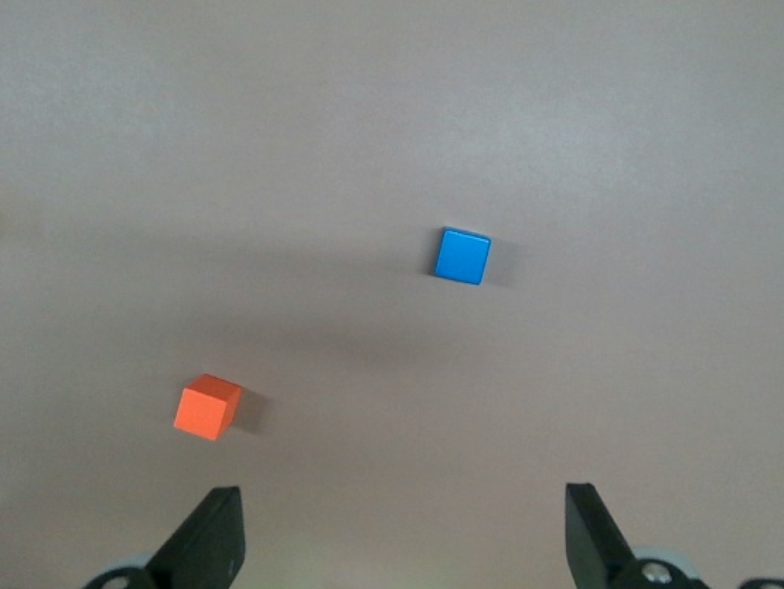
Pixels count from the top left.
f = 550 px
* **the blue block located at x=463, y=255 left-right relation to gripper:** right
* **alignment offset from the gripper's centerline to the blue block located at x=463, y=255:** right by 0.038 m / up by 0.052 m
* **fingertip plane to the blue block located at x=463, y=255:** 0.416 m
